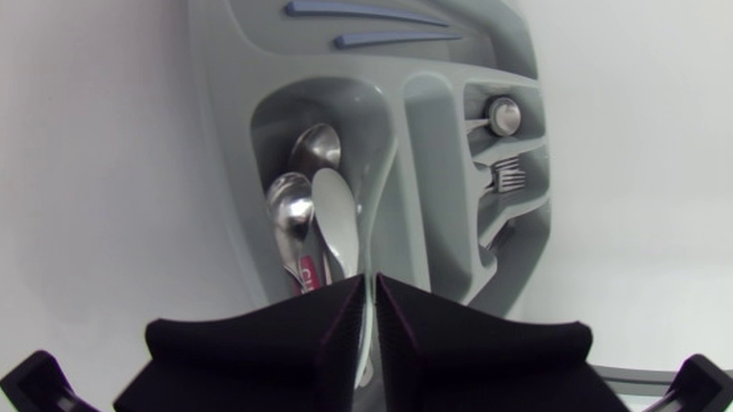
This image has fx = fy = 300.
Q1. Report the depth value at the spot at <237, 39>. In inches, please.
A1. 2.9

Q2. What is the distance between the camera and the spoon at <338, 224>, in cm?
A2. 12.7

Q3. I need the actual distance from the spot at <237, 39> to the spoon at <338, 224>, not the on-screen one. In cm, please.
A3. 8.3

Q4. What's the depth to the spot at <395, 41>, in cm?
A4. 17.6

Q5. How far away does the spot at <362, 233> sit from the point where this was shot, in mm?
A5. 137

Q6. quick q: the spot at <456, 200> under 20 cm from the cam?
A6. yep

